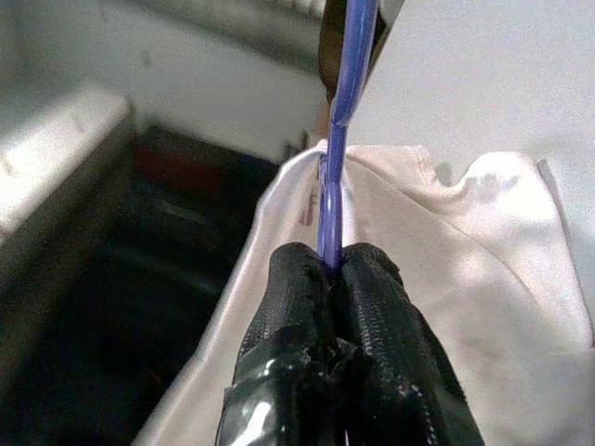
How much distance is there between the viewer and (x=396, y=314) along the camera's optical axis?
66mm

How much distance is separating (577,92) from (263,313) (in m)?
0.193

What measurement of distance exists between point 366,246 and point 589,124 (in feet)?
0.470

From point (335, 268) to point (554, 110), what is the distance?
16.9 cm

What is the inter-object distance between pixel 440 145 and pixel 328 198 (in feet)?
0.734

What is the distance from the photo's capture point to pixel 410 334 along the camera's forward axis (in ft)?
0.204

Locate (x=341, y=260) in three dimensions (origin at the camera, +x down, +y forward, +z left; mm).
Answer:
(9, 91, -11)

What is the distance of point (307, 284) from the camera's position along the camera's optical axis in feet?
0.238

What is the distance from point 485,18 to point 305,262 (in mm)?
302

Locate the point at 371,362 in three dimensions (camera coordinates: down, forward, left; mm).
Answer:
(22, 60, -12)

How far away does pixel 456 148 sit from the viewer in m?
0.266

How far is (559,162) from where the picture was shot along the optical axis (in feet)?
0.573

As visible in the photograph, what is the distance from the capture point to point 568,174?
0.551 ft

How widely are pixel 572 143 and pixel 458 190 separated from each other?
75 mm

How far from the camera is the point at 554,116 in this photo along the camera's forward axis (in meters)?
0.186

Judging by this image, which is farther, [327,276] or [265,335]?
[327,276]

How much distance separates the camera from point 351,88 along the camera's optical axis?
3.33 inches

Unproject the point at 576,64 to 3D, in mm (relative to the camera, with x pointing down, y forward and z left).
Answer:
(-77, 183, -137)

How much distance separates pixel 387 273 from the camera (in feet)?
0.261
